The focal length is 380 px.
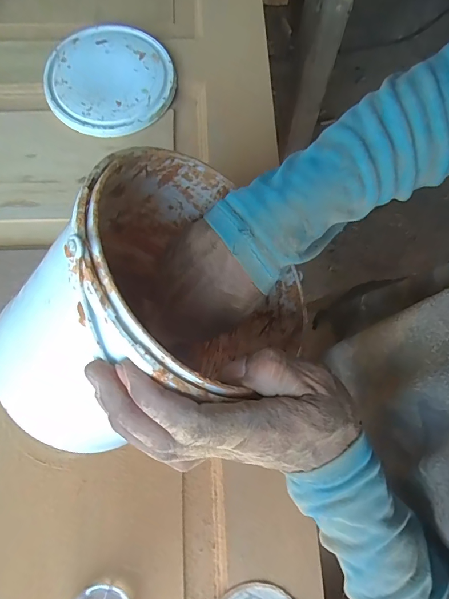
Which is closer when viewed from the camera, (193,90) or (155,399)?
(155,399)

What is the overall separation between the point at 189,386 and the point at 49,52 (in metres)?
0.575

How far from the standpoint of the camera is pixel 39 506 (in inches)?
14.97

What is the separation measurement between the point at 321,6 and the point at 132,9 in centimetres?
49.4

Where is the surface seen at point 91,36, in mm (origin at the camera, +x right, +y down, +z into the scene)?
(-188, -371, 538)

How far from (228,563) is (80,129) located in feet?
1.767

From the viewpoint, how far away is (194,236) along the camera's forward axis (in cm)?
26.0

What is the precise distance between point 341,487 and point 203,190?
23.9 cm

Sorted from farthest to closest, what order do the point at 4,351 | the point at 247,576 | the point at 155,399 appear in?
the point at 247,576, the point at 4,351, the point at 155,399

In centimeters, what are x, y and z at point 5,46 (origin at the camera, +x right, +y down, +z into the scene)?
(-31.7, -36.7, 55.3)

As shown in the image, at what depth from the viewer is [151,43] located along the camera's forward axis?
21.04 inches

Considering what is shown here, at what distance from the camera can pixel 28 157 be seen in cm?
50.0

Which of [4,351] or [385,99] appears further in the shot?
[4,351]

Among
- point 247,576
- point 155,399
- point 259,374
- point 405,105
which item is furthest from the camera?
point 247,576

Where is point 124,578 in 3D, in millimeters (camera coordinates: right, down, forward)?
(-98, 272, 372)

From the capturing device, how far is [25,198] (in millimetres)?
484

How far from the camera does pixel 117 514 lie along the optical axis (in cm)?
38.6

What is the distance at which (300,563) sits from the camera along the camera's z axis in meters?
0.383

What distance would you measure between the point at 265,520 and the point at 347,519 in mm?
175

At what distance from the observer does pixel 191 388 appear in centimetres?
19.7

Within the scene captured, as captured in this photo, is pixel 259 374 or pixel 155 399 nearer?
pixel 155 399

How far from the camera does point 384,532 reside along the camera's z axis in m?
0.245

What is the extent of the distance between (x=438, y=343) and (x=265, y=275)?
0.151m
